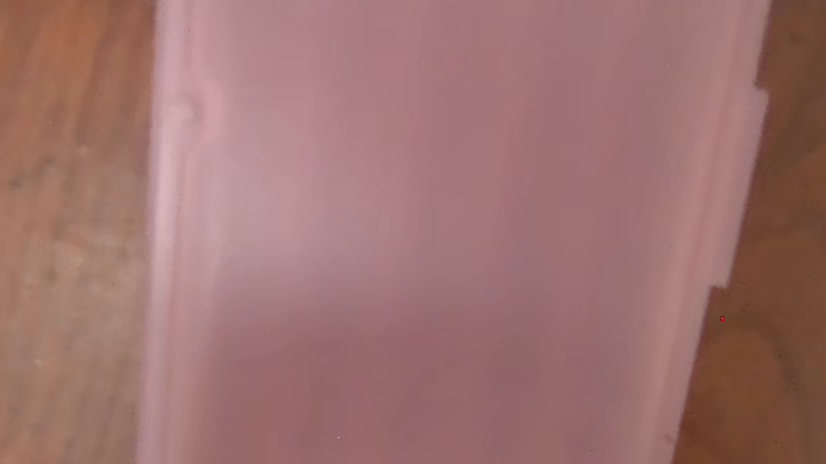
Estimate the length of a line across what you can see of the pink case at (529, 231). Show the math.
True size ~ 9.0 cm
Edge pixels: (151, 212), (735, 242)
Apparent size = sqrt((735 - 151)**2 + (242 - 212)**2) = 585 px
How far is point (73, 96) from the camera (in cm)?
9.7
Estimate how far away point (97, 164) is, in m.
0.10
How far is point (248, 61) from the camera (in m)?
0.10
